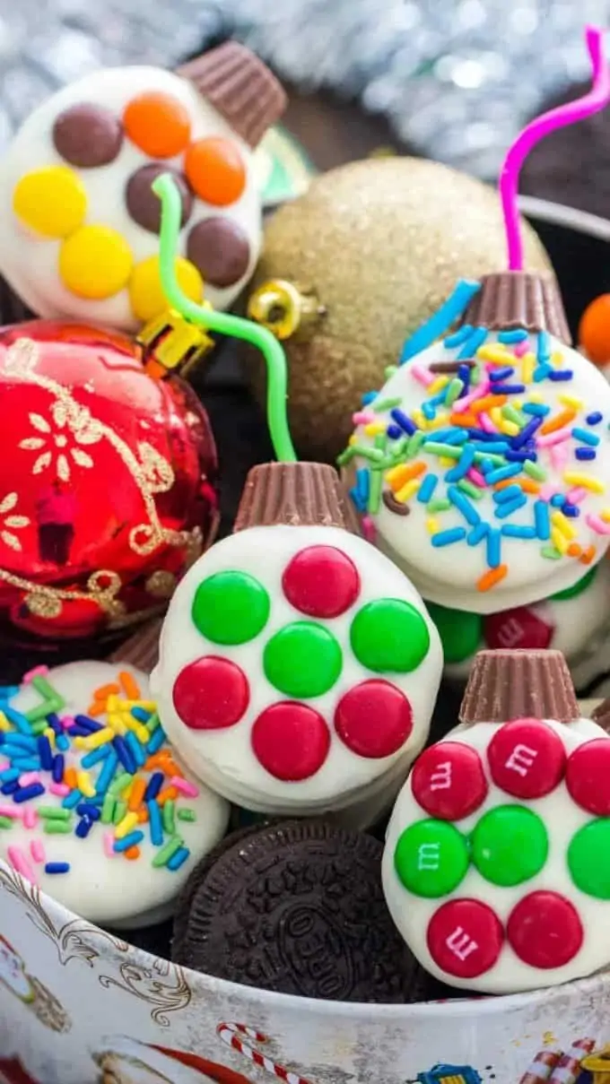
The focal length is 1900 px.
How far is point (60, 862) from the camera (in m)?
0.316
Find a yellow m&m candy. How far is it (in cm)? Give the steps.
Location: (96, 263)
Opposite edges: (82, 296), (108, 228)
Apparent size = √((108 - 82)² + (296 - 228)²) = 73 px
Actual size ≈ 1.4 cm
Depth = focal length · actual size / apparent size = 1900 · 1.4 / 73 = 36.4 cm
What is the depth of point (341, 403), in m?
0.377
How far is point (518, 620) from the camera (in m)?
0.342
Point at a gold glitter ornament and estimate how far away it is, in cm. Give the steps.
Location: (366, 279)
Opposite edges: (262, 400), (455, 170)
Apparent size = √((455 - 262)² + (400 - 170)²) = 300 px
Actual size ≈ 5.9 cm
Depth = focal length · actual size / apparent size = 1900 · 5.9 / 300 = 37.4 cm
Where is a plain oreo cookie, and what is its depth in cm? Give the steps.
Location: (295, 916)
Opposite edges: (185, 886), (417, 964)
Apparent size = √((417 - 185)² + (964 - 886)²) = 245 px
Actual size ≈ 3.9 cm
Depth = focal length · actual size / apparent size = 1900 · 3.9 / 245 = 30.2 cm
